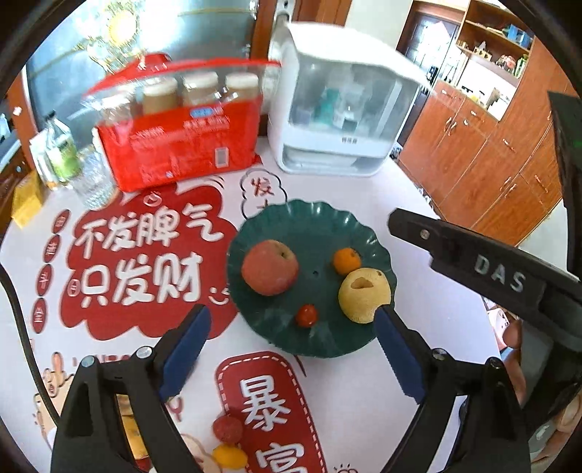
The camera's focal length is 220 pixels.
### What is the direct line distance between the red apple at (270, 267) and the cherry tomato at (306, 316)? Roughly is fine.
Roughly 72 millimetres.

### what depth is the red apple at (270, 267) at
Roughly is fine.
Roughly 248 millimetres.

### What distance separates the dark green scalloped plate at (312, 226) from the camera? Roughly is fine.
Roughly 354 millimetres.

### I want to know how far the white cabinet appliance at (338, 108) is from the camera. Roughly is fine.
Roughly 339 millimetres.

### What depth does the camera see the cherry tomato at (306, 316) at? Roughly is fine.
Roughly 255 millimetres.

### Say the depth of the yellow pear at (361, 295). Roughly is fine.
Roughly 249 millimetres.

### Checking: how far is the red berry-like fruit at (227, 429) from my camera right now? Roughly is fine.
Roughly 166 millimetres.

### The surface at (211, 339) — depth? Roughly is fine.
Roughly 243 millimetres.

